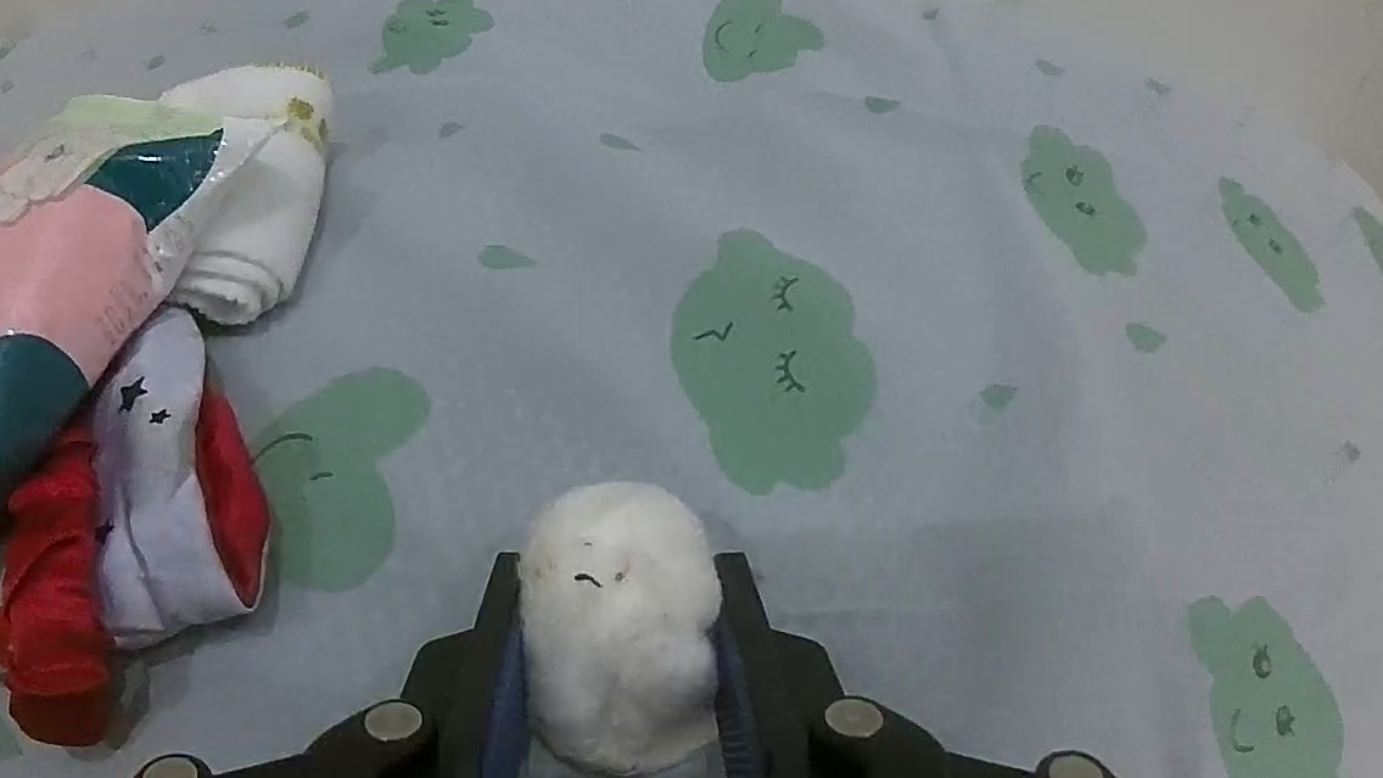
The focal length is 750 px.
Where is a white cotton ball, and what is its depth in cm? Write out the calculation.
Pixel: (619, 580)
Edges: (523, 630), (711, 626)
Apparent size = sqrt((711 - 523)^2 + (630 - 626)^2) = 188 px
Physical size: about 2.5 cm
Distance from the camera = focal length * physical size / apparent size = 750 * 2.5 / 188 = 10.0 cm
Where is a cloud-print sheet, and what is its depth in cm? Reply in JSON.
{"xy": [1071, 398], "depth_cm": 15.0}
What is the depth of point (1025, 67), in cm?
24.5
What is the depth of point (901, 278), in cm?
17.4
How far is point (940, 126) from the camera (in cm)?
21.7
